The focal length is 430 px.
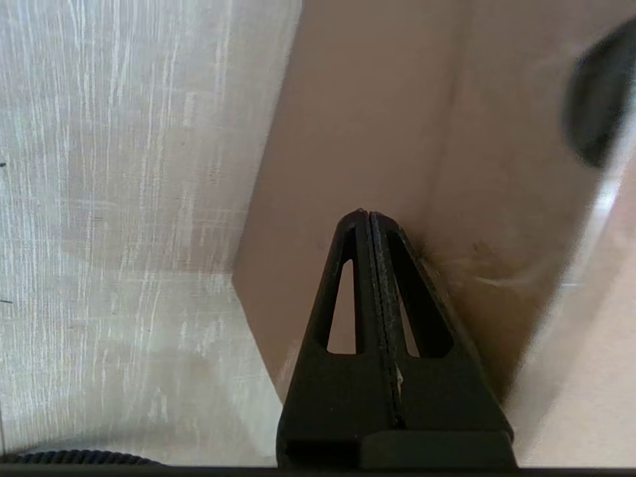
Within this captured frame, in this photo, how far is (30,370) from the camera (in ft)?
0.785

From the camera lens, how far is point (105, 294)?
0.229 meters

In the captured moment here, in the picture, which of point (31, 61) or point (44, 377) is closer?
point (31, 61)

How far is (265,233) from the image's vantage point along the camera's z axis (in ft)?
0.704

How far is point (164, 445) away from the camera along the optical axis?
1.070 feet

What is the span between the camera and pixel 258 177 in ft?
0.729

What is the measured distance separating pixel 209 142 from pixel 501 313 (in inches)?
6.03

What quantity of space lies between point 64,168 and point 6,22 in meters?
0.056

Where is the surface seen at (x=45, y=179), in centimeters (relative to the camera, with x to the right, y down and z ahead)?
(-11.5, -2.5, 18.5)

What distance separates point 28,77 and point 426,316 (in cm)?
16.6

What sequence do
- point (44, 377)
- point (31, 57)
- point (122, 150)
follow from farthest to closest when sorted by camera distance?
point (44, 377) → point (122, 150) → point (31, 57)

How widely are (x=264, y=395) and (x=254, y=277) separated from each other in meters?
0.155

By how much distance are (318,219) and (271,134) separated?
0.059m

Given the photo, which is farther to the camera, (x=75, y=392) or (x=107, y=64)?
(x=75, y=392)

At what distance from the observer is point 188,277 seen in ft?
0.798

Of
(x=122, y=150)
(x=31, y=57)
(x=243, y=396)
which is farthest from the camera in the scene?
(x=243, y=396)

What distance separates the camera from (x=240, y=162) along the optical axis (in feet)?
0.703

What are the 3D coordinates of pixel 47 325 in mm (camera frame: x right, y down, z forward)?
(-141, 46, 227)

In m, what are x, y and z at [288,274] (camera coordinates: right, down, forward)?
(-0.013, 0.016, 0.190)

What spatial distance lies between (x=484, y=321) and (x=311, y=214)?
3.75 inches

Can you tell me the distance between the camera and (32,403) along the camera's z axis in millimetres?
254

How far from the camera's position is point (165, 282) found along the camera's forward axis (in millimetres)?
239
